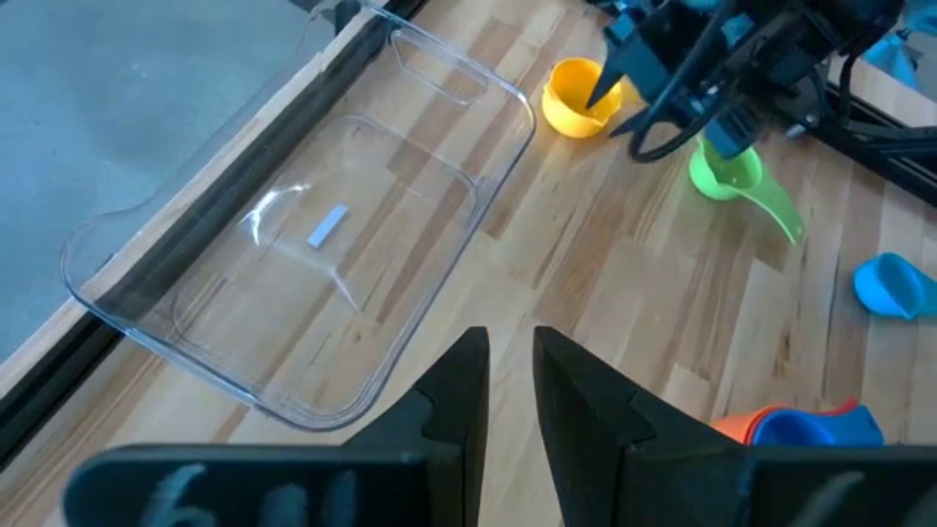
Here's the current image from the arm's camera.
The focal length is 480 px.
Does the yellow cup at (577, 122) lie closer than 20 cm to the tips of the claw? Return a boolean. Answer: False
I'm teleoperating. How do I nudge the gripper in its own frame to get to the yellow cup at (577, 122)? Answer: Right by 8.5 cm / up by 3.3 cm / forward by 35.7 cm
